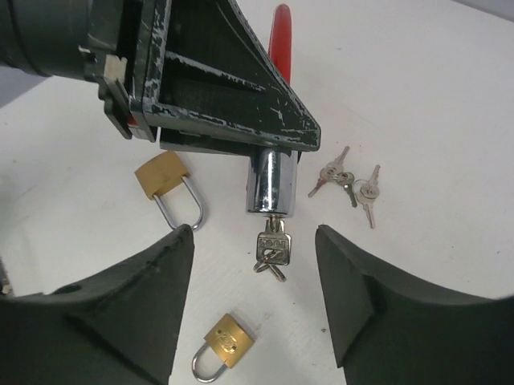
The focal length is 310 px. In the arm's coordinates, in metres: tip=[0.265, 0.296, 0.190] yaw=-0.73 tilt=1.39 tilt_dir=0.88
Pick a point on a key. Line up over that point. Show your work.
Key: pixel (274, 242)
Where the gripper would land: (257, 237)
Offset right in the image: about 0.008 m
Offset up in the image: about -0.003 m
Image right, in the arm's axes = (cos(yaw), sin(yaw)) = (cos(-0.73), sin(-0.73)) = (0.745, -0.667)
Image up, in the arm's axes = (-sin(yaw), cos(yaw)) = (0.667, 0.745)
Move = offset right * image right + offset up * image up = 0.008 * (0.745, -0.667) + (-0.003) * (0.667, 0.745) = (0.004, -0.008) m
New position = tip + move = (0.265, 0.296) + (0.004, -0.008) = (0.269, 0.288) m
Distance to move = sqrt(0.004^2 + (-0.008)^2) = 0.009 m
Lined up to begin with (within 0.02 m)? 0.009 < 0.02, so yes
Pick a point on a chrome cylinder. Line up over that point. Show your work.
Chrome cylinder: pixel (271, 172)
Where the gripper would land: (257, 237)
Offset right in the image: about 0.010 m
Offset up in the image: about 0.025 m
Image right, in the arm's axes = (cos(yaw), sin(yaw)) = (cos(-0.73), sin(-0.73)) = (0.745, -0.667)
Image up, in the arm's axes = (-sin(yaw), cos(yaw)) = (0.667, 0.745)
Move = offset right * image right + offset up * image up = 0.010 * (0.745, -0.667) + 0.025 * (0.667, 0.745) = (0.024, 0.012) m
New position = tip + move = (0.265, 0.296) + (0.024, 0.012) = (0.289, 0.308) m
Distance to move = sqrt(0.024^2 + 0.012^2) = 0.027 m
Lined up to begin with (within 0.02 m)? 0.027 >= 0.02, so no
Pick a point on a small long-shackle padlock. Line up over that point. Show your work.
Small long-shackle padlock: pixel (165, 172)
Where the gripper would land: (257, 237)
Offset right in the image: about -0.142 m
Offset up in the image: about 0.150 m
Image right, in the arm's axes = (cos(yaw), sin(yaw)) = (cos(-0.73), sin(-0.73)) = (0.745, -0.667)
Image up, in the arm's axes = (-sin(yaw), cos(yaw)) = (0.667, 0.745)
Move = offset right * image right + offset up * image up = -0.142 * (0.745, -0.667) + 0.150 * (0.667, 0.745) = (-0.006, 0.206) m
New position = tip + move = (0.265, 0.296) + (-0.006, 0.206) = (0.259, 0.502) m
Distance to move = sqrt((-0.006)^2 + 0.206^2) = 0.206 m
Lined up to begin with (within 0.02 m)? 0.206 >= 0.02, so no
